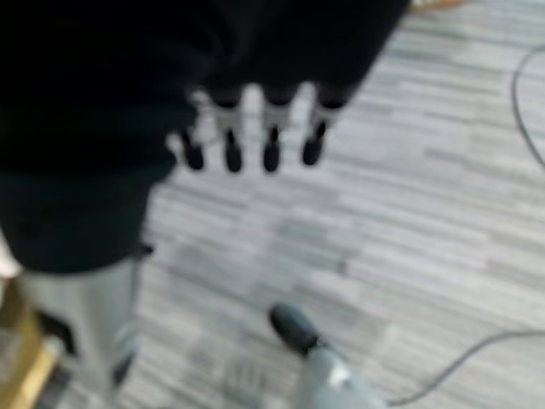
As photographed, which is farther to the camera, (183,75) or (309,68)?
(309,68)

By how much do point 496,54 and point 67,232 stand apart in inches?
47.34

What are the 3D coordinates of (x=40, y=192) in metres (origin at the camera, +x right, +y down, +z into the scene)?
(-0.089, -0.010, 0.110)

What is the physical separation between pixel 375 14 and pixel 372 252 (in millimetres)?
611

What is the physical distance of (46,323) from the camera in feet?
0.423

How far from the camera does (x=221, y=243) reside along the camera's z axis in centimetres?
71.0

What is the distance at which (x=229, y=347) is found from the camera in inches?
23.92

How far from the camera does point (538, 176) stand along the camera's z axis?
0.642 meters

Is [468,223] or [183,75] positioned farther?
[468,223]

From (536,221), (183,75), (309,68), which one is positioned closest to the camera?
(183,75)

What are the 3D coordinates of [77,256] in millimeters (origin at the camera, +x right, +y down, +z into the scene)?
(-70, 15, 103)

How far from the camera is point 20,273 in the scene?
10.7cm

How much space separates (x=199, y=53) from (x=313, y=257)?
2.013ft

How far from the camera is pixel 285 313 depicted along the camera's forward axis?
0.588 meters

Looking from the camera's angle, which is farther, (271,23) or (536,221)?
(536,221)

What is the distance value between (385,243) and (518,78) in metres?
0.665

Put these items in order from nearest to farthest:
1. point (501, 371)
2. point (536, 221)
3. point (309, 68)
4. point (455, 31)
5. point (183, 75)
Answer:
point (183, 75) < point (309, 68) < point (501, 371) < point (536, 221) < point (455, 31)

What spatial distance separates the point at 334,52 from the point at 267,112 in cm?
5.7

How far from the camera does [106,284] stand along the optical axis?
0.120 metres

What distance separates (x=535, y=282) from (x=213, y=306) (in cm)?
69.7

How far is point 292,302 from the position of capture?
2.045 feet

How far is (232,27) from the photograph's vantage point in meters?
0.078

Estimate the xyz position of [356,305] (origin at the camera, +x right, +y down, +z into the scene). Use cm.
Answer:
(21.4, 19.4, 59.5)
